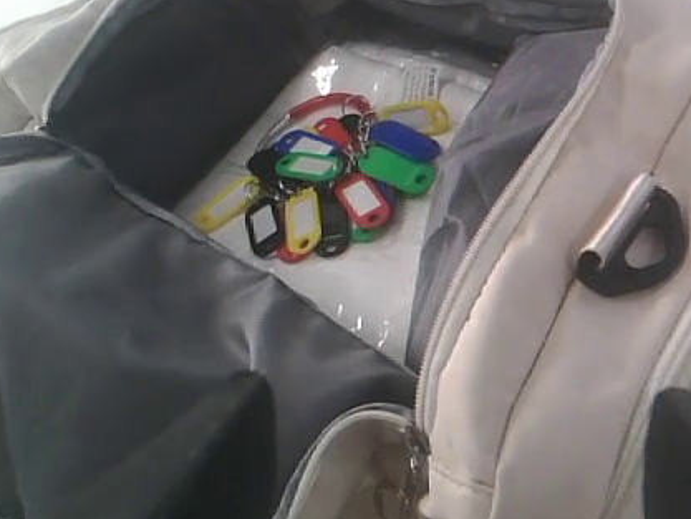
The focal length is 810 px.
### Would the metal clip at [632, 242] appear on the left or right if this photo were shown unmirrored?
Right.

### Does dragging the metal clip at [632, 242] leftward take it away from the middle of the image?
No.

